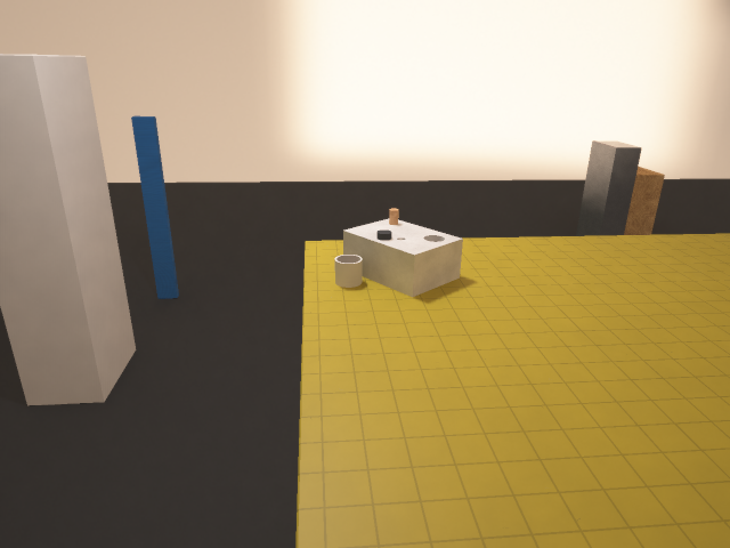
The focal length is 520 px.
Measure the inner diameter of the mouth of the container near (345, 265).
approximately 0.044 metres
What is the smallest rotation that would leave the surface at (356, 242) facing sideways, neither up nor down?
approximately 1 deg
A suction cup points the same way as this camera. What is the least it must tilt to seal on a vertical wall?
approximately 22 deg
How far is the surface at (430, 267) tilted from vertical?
approximately 0 deg
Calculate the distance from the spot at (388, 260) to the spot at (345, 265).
approximately 0.078 metres
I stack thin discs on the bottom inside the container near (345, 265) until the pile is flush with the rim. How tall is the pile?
approximately 0.044 metres
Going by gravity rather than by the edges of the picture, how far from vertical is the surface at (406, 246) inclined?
approximately 87 deg
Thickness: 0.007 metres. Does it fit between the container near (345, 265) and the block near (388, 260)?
yep
